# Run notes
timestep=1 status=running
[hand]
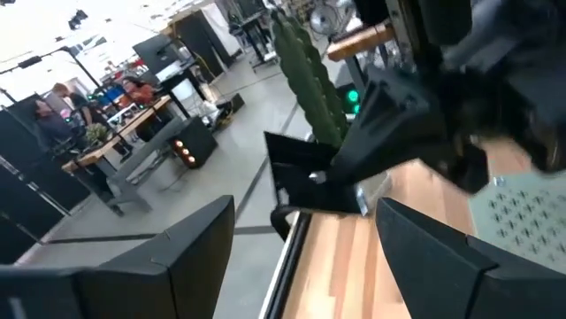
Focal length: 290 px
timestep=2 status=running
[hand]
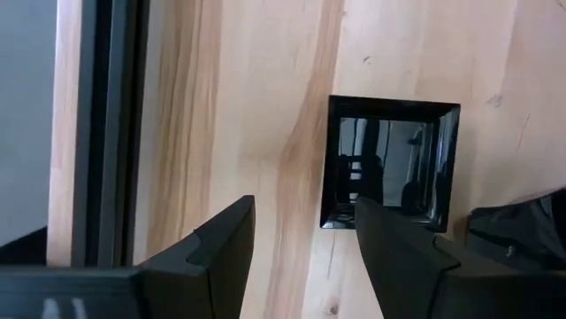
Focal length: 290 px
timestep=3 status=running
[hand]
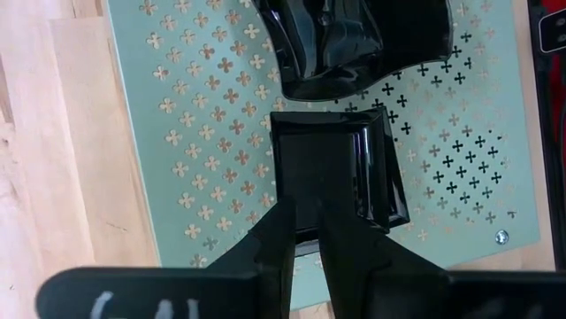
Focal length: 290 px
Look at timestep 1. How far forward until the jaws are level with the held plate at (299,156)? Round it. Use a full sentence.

In the gripper's forward direction, the gap from the tips to the held plate at (299,156) measures 8 cm.

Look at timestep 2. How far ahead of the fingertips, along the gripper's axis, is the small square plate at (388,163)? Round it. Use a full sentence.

Only counting the approach direction, the small square plate at (388,163) is forward of the fingertip plane by 4 cm.

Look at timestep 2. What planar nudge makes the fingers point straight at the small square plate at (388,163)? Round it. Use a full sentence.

You point straight at the small square plate at (388,163) after moving 4 cm to the right and 1 cm up.

